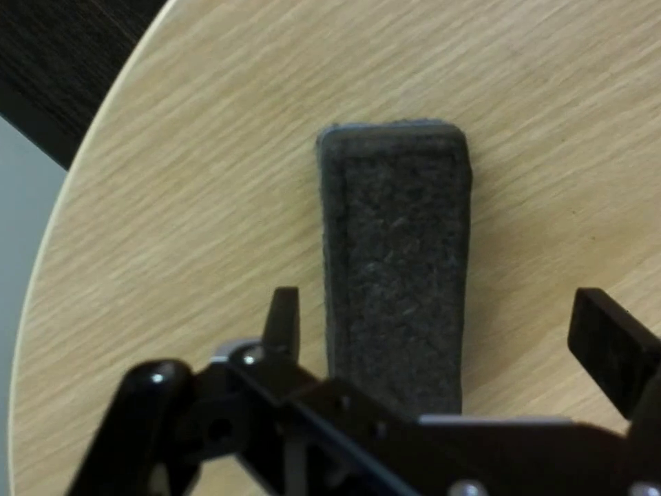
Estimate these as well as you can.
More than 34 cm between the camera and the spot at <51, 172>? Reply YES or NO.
YES

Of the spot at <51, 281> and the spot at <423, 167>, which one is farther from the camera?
The spot at <51, 281>

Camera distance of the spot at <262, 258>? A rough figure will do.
Approx. 19 cm

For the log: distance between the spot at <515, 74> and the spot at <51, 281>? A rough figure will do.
Approx. 18 cm

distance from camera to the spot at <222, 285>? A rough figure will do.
Approx. 19 cm

